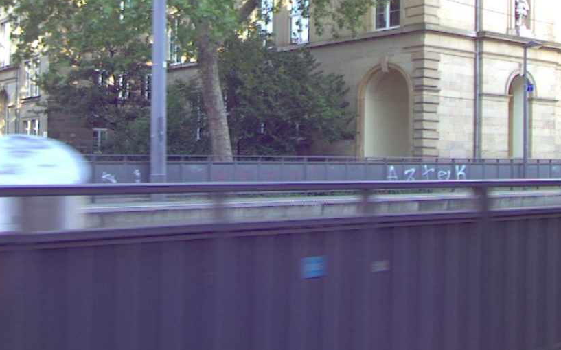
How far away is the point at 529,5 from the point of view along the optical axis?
33073mm

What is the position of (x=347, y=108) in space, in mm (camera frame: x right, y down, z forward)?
(2775, -2785, 29648)

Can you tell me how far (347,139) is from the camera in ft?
104

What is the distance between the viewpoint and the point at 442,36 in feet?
97.4

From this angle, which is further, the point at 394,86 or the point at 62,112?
the point at 62,112

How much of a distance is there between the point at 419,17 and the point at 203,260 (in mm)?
22698

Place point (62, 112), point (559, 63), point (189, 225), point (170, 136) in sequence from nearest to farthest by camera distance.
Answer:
point (189, 225), point (170, 136), point (559, 63), point (62, 112)

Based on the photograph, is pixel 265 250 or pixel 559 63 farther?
pixel 559 63

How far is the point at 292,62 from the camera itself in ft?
100

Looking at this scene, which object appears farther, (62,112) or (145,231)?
(62,112)

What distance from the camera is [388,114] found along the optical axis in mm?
32571

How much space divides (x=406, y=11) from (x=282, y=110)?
6.57 meters

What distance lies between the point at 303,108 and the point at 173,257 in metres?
20.4

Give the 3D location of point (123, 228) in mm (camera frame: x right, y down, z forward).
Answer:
(-2588, 867, 10988)

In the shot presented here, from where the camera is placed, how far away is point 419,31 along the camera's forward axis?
1133 inches

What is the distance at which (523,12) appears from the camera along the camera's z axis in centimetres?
3288

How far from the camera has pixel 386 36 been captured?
2985 cm

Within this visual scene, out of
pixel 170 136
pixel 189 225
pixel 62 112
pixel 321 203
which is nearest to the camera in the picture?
pixel 189 225

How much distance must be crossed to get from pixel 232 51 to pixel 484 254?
24635 mm

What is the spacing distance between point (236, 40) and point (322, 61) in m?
7.00

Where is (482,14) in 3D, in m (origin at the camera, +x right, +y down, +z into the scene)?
(8.65, -6.78, 30.90)

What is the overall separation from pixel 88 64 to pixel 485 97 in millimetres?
18271

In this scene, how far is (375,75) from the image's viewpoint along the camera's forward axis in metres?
31.8
